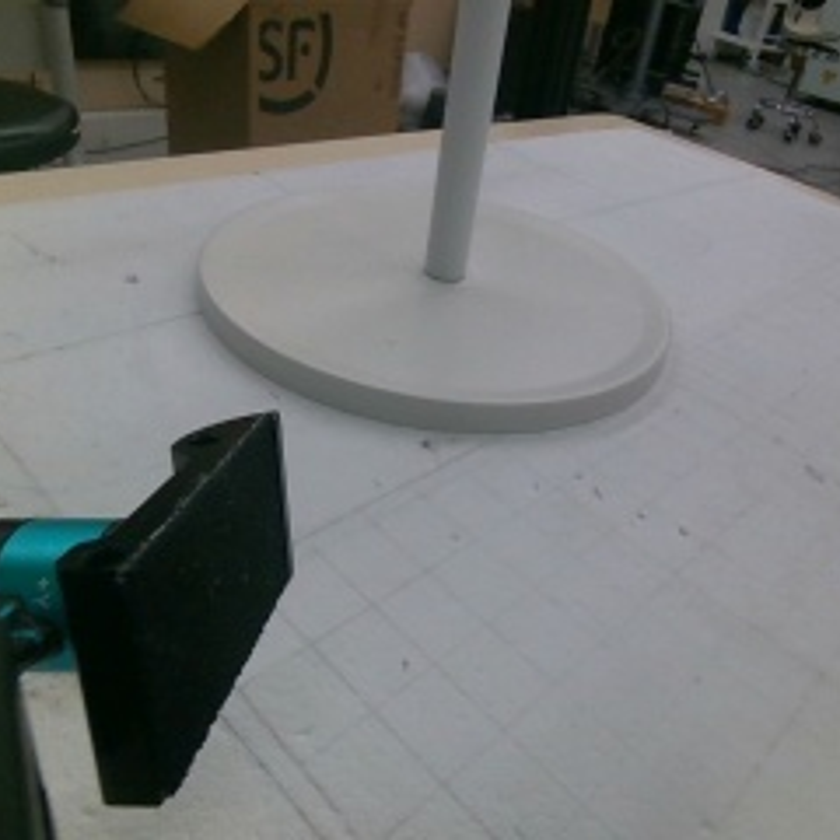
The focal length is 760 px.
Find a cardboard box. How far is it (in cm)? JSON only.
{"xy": [281, 64], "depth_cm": 163.7}
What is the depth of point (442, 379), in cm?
27.1
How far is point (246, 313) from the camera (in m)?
0.284
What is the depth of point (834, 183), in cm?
327.2
